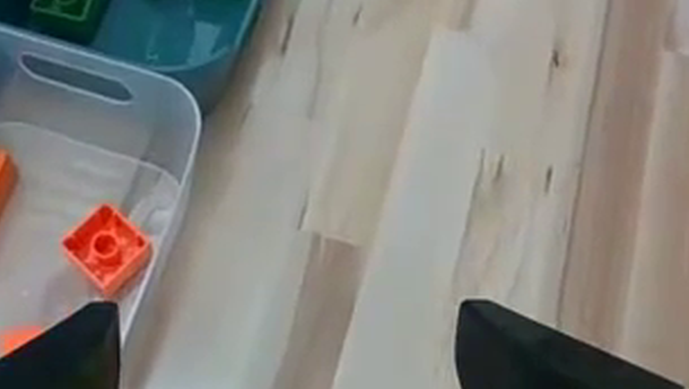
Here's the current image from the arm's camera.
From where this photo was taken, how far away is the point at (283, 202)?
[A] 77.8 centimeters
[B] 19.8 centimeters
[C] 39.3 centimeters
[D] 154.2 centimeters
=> [C] 39.3 centimeters
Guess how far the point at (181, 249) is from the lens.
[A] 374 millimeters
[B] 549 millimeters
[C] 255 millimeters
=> [A] 374 millimeters
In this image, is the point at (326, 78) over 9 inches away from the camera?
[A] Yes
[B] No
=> [A] Yes
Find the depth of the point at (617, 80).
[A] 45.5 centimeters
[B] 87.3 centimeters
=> [A] 45.5 centimeters
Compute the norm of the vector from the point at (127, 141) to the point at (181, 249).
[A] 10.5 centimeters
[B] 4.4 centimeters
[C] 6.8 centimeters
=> [C] 6.8 centimeters
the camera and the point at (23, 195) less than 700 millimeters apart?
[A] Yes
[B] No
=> [A] Yes
